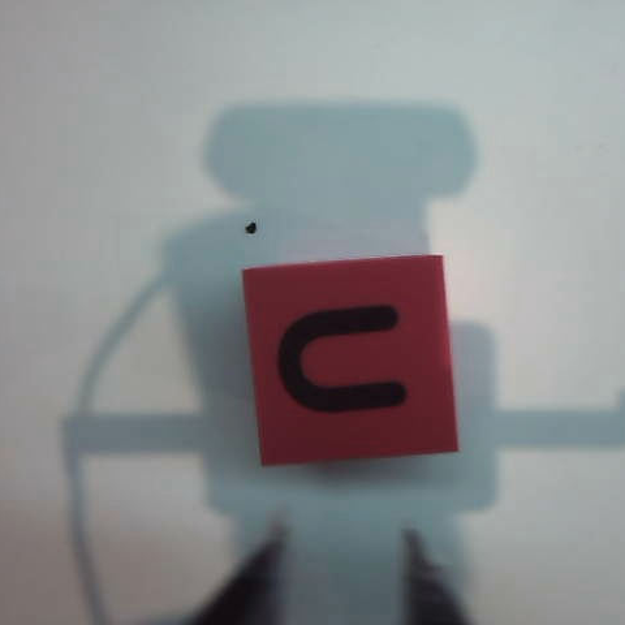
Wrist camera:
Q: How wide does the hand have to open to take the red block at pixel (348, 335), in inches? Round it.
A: 2 inches.
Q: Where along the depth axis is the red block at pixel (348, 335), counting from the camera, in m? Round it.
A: 0.15 meters.
